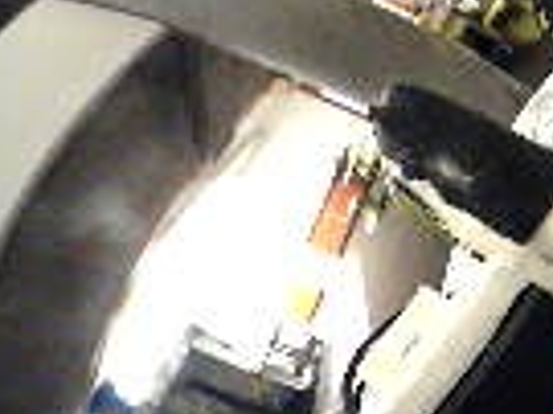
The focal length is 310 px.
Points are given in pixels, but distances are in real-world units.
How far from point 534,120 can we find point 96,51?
2.129m

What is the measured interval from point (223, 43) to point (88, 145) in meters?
0.974

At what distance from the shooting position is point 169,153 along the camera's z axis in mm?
2519

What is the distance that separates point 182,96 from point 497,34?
2.772 m

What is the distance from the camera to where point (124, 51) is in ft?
5.454

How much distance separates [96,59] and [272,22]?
1.041 meters

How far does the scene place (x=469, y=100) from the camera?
4.950ft

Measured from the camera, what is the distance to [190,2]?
170.4cm

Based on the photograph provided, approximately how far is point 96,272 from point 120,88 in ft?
4.368

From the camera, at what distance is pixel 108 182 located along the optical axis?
6.372ft

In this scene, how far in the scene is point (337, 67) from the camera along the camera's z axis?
164.3cm

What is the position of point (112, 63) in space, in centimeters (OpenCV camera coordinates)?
(-96.0, -79.1, 161.5)

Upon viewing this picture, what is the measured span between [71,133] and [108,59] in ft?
1.632

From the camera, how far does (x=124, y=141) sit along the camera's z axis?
1927mm

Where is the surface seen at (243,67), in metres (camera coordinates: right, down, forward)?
(-0.340, -1.281, 2.782)

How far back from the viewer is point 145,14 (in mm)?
1782

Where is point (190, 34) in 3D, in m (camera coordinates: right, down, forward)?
(-0.580, -1.066, 1.823)

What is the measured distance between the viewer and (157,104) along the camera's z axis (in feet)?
6.772
